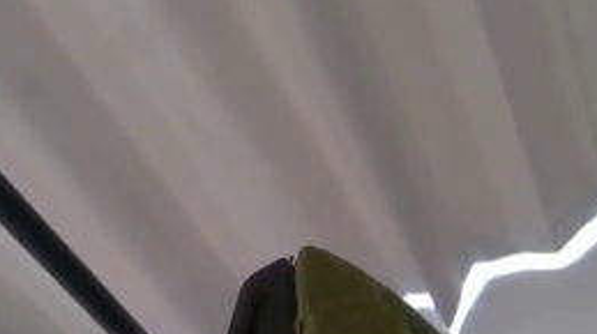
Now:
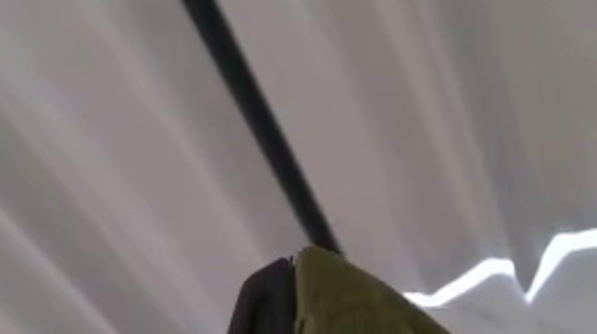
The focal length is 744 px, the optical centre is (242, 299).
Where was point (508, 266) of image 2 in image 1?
[427, 299]
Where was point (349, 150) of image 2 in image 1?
[250, 198]
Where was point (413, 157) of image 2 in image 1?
[317, 201]
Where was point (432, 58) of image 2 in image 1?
[323, 104]
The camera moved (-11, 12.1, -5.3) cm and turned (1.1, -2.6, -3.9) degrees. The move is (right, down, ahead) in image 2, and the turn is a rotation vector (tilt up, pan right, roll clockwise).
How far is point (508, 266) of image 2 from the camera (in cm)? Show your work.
In image 1: (427, 299)
Lens distortion: small
Without the rotation = (427, 299) rotated by (-1.1, 2.6, 3.9) degrees = (462, 327)
Shift in y = 327 - 266 = 61 px
Pixels from centre = 327 - 299 = 28 px
Depth = (focal length × move down - pixels from centre × move ahead) / shift = (744 × 12.1 - 28 × (-5.3)) / 61 = (9002.4 - (-148.4)) / 61 = 9150.8 / 61 = 150.0 cm
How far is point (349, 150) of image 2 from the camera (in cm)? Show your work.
In image 1: (250, 198)
Lens distortion: small
Without the rotation = (250, 198) rotated by (-1.1, 2.6, 3.9) degrees = (290, 214)
Shift in y = 214 - 150 = 64 px
Pixels from centre = 214 - 299 = -85 px
Depth = (focal length × move down - pixels from centre × move ahead) / shift = (744 × 12.1 - (-85) × (-5.3)) / 64 = (9002.4 - 450.5) / 64 = 8551.9 / 64 = 133.6 cm
